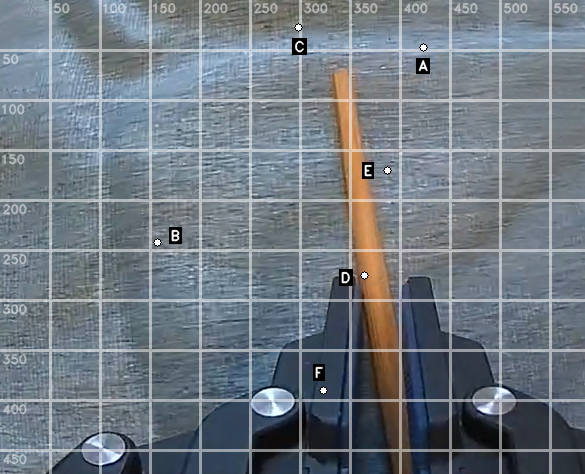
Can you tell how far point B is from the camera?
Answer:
~13.5cm
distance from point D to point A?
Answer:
~6.9cm
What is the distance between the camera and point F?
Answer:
~8.9cm
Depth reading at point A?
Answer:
~14.8cm
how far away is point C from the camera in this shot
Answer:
~15.0cm
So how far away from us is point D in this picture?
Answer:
~13.2cm
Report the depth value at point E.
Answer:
~13.9cm
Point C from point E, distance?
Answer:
~5.0cm
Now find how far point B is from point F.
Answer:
~6.5cm
